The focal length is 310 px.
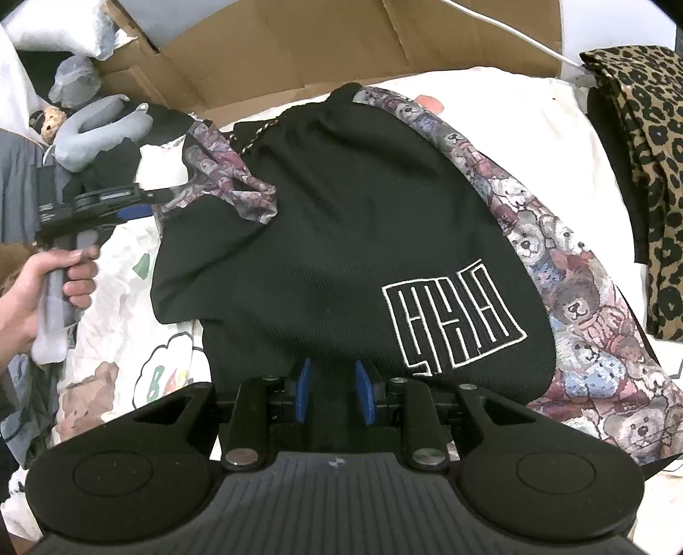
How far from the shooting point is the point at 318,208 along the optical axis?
0.30 m

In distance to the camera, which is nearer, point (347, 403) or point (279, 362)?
point (347, 403)

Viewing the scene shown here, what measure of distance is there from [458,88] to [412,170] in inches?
6.61

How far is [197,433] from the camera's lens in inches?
2.61

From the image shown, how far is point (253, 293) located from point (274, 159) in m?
0.17

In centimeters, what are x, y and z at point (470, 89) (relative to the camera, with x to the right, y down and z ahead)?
(16.4, -24.8, 31.4)

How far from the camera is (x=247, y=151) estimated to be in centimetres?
37.7

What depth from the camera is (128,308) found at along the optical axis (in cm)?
39.2

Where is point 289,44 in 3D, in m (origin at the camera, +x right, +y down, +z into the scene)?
(-0.084, -0.416, 0.421)

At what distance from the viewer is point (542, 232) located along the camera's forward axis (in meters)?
0.20

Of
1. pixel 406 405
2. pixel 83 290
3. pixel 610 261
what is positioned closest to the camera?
pixel 406 405

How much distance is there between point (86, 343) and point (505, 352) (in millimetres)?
580

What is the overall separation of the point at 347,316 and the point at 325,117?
0.25 m

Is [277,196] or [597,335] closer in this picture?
[597,335]

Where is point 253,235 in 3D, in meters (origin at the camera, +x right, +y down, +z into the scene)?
(-0.087, -0.053, 0.312)

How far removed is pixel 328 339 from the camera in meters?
0.24

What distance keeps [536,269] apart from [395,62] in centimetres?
39.2

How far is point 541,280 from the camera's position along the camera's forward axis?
198 mm

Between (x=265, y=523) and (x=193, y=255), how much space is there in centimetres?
32.0

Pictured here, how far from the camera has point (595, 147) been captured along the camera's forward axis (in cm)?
21.6

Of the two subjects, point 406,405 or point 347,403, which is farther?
point 347,403

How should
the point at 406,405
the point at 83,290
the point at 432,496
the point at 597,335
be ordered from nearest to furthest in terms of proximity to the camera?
the point at 432,496
the point at 406,405
the point at 597,335
the point at 83,290

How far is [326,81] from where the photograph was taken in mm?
476
